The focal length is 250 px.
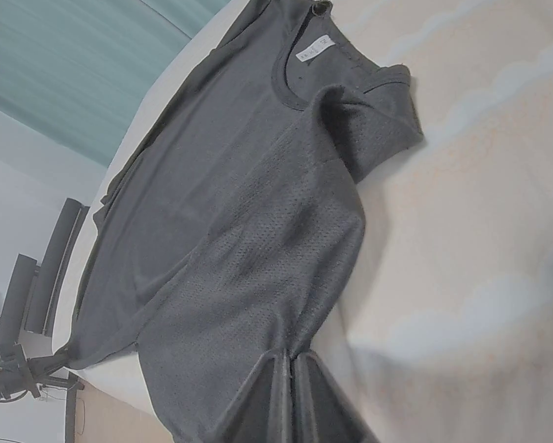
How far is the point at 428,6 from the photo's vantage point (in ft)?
0.426

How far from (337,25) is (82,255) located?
0.798m

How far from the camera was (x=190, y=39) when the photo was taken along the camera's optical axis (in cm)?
138.0

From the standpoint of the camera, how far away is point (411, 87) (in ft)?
0.386

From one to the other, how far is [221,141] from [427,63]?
0.183 meters

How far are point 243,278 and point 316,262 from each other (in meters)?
0.040

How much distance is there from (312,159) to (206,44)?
0.744 meters

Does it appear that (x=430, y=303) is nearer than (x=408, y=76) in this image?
Yes

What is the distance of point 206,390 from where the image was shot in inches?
4.82

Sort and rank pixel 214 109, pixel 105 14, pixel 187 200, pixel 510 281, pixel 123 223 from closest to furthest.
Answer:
1. pixel 510 281
2. pixel 187 200
3. pixel 214 109
4. pixel 123 223
5. pixel 105 14

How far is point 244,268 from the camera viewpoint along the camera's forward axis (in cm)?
12.2

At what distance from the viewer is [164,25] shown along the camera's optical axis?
1.282 m

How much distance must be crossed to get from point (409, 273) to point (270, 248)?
0.058 m

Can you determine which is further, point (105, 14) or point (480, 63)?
point (105, 14)

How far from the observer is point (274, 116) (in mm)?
188

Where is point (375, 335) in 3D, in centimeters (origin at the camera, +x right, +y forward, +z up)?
(3.7, 8.7, -4.3)

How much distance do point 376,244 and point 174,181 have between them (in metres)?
0.246

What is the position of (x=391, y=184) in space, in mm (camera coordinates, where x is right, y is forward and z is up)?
(51, 106, 16)

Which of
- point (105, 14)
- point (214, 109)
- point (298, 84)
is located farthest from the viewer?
point (105, 14)

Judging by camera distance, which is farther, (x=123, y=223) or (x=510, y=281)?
(x=123, y=223)

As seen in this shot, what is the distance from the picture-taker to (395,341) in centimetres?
8.2

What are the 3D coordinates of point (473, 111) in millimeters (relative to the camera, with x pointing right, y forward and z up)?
(88, 90, 49)

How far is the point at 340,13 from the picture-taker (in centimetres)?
20.2
